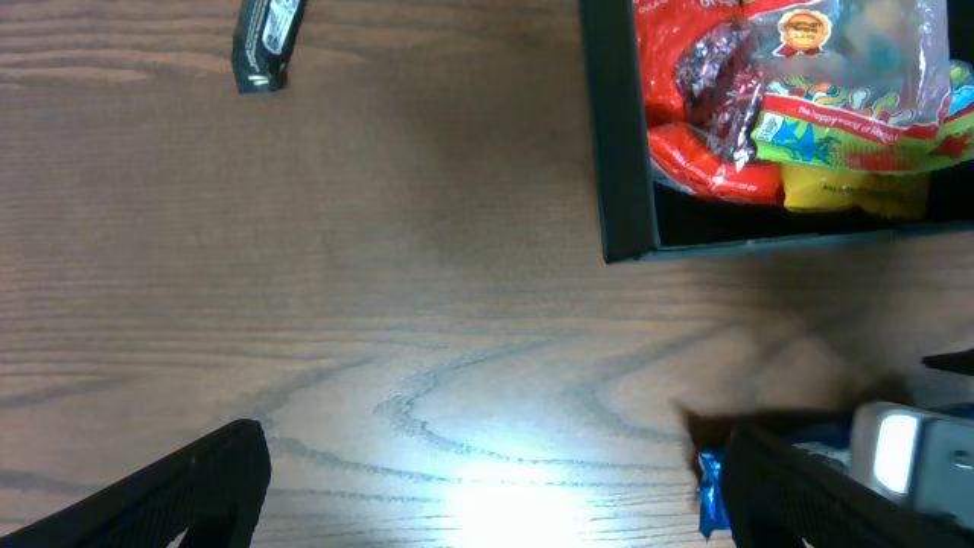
Give me the signed offset of the bright light glare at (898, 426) from the camera along each of the axes x right, y down, z forward, in inches.
(5.4, 2.0, 6.5)

Give three numbers, x, y, z, in inches: the position of the Oreo packet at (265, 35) relative to the camera, with axes x right, y down, z forward.
(-5.1, -5.4, 11.0)

